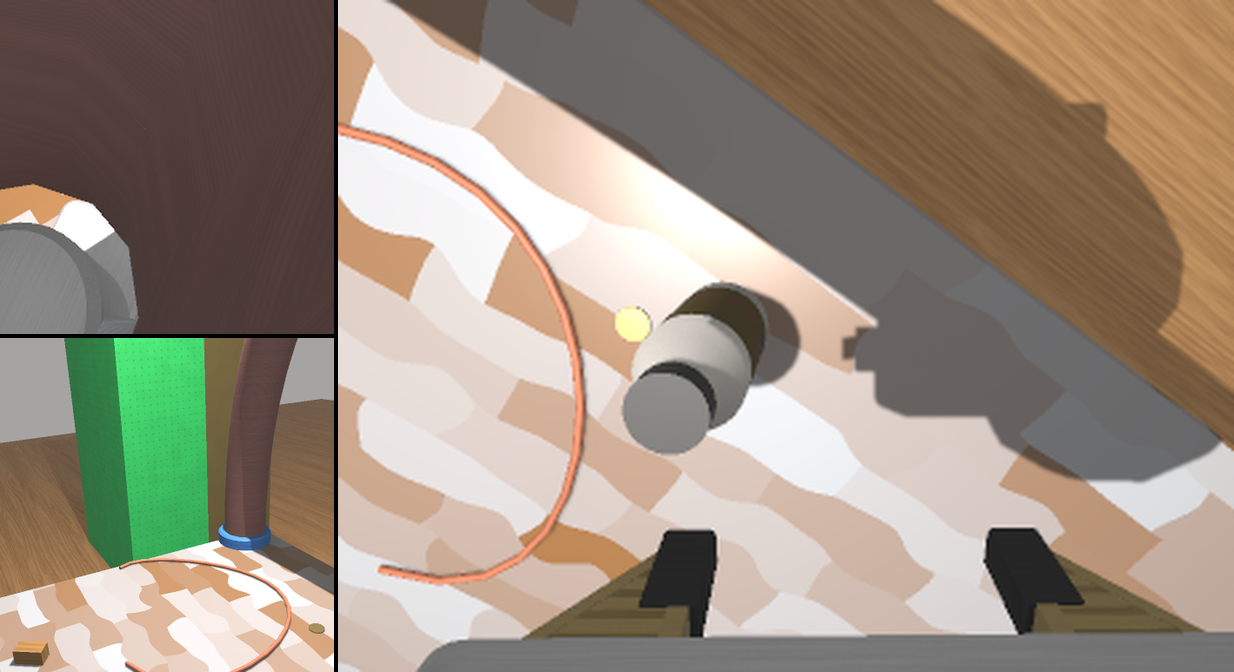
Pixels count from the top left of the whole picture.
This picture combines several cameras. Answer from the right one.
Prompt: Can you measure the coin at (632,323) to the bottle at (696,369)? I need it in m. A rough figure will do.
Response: about 0.12 m

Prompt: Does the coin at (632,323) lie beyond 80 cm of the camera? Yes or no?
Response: no

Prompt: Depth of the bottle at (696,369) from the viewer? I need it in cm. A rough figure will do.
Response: about 23 cm

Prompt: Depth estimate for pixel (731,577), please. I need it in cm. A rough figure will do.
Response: about 38 cm

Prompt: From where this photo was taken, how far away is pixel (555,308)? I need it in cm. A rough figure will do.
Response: about 35 cm

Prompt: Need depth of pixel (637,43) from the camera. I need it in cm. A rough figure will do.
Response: about 32 cm

